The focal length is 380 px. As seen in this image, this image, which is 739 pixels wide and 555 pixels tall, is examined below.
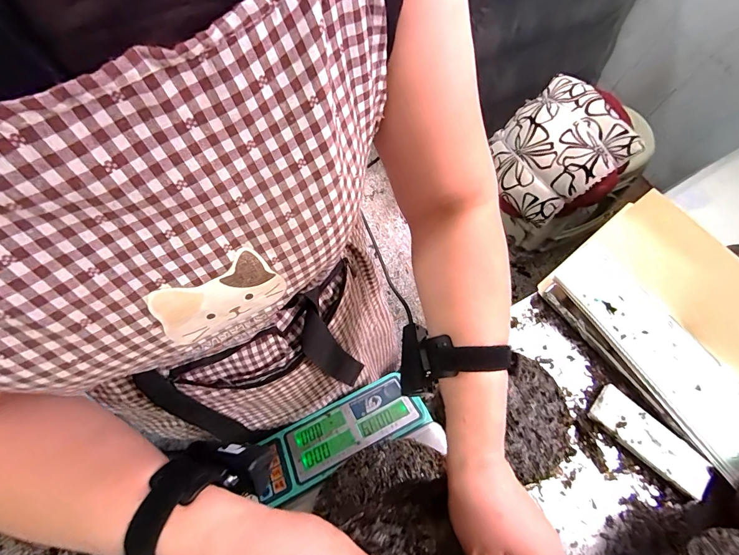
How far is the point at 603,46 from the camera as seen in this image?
53.37 inches

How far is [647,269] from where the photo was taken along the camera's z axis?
0.781m

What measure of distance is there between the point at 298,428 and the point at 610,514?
1.742 feet

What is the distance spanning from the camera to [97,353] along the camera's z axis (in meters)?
0.182

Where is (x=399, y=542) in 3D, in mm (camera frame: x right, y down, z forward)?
(25, 226, 322)

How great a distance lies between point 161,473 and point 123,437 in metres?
0.048

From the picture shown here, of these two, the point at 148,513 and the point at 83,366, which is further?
the point at 148,513

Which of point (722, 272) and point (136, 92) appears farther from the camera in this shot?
point (722, 272)

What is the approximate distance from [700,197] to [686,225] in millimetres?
682

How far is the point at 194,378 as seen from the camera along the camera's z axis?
0.331m

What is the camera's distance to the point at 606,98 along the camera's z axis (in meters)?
1.053

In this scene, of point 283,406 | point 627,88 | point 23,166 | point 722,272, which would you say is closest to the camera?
point 23,166

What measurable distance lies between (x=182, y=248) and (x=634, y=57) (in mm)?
1883

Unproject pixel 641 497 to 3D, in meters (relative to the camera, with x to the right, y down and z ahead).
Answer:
(0.456, 0.369, 0.630)

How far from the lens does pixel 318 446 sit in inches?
19.81

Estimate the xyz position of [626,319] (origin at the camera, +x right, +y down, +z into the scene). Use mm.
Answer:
(462, 76, 676)

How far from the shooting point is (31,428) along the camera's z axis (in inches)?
10.14

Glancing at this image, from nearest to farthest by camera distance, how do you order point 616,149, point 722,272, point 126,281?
point 126,281
point 722,272
point 616,149

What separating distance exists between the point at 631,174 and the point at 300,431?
1209 mm

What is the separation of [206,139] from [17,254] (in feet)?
0.278

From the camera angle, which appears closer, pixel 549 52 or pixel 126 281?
pixel 126 281

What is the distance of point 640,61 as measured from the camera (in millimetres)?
1434

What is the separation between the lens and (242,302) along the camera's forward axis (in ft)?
0.698
